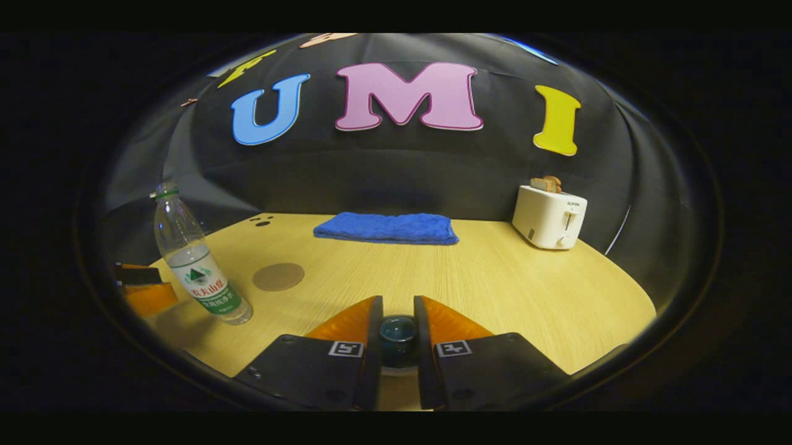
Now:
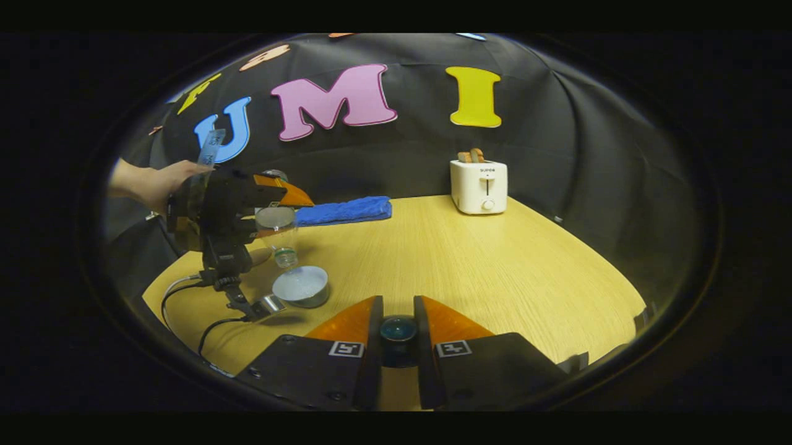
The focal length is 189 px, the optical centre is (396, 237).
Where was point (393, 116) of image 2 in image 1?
[479, 125]
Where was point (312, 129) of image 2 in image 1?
[379, 121]
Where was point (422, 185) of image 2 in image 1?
[484, 208]
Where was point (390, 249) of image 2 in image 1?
[478, 291]
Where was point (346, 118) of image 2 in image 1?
[425, 117]
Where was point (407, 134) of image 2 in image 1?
[485, 148]
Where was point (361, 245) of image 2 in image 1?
[439, 282]
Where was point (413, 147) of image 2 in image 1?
[487, 167]
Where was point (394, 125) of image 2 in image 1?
[475, 135]
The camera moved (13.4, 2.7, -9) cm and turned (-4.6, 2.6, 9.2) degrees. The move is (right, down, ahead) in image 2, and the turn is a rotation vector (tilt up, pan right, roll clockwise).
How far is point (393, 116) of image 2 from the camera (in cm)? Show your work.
Match in image 1: (479, 125)
Lens distortion: too large to triangulate
Depth by eye ≈ 41.8 cm
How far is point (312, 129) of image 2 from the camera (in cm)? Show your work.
Match in image 1: (379, 121)
Lens distortion: too large to triangulate
Depth by eye ≈ 41.9 cm
